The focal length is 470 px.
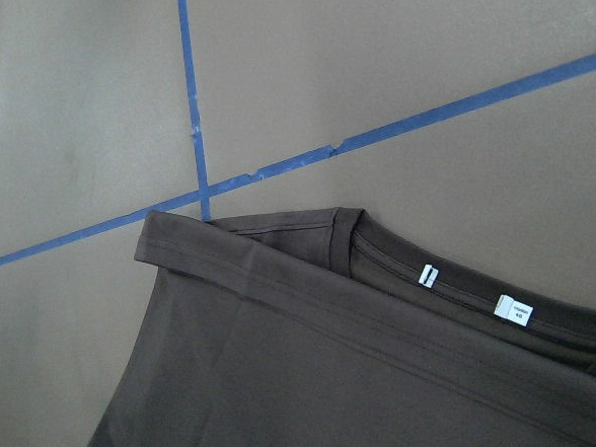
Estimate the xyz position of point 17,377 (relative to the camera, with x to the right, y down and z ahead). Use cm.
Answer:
(-30.2, 16.6, 50.8)

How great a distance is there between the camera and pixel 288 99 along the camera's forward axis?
37.9cm

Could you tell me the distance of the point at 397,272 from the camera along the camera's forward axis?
0.314 meters

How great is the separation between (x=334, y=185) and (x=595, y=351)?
193mm

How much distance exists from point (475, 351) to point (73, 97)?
48.1 cm

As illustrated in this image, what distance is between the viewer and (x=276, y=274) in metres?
0.360

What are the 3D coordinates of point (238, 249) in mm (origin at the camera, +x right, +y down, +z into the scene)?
(-48, 21, 381)

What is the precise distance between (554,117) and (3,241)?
1.894 feet

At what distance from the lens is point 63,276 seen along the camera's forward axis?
1.608 ft

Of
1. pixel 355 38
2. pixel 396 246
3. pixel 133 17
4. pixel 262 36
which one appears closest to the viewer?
pixel 396 246

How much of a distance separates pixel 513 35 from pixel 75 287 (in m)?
0.446

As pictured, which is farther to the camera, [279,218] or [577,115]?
[279,218]

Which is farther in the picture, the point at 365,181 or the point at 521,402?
the point at 365,181

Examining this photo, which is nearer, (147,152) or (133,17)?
(147,152)

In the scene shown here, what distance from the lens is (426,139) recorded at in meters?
0.318

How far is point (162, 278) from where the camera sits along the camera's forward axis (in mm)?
420

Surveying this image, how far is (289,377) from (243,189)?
0.154 meters

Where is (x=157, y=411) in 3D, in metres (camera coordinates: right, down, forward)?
(-0.120, 0.161, 0.403)

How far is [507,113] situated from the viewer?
11.60 inches

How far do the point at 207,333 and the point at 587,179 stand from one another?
294 mm

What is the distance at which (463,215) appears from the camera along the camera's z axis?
300 millimetres

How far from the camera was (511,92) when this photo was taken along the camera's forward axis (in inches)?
11.61

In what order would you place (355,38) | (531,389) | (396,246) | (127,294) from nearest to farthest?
(531,389) < (396,246) < (355,38) < (127,294)
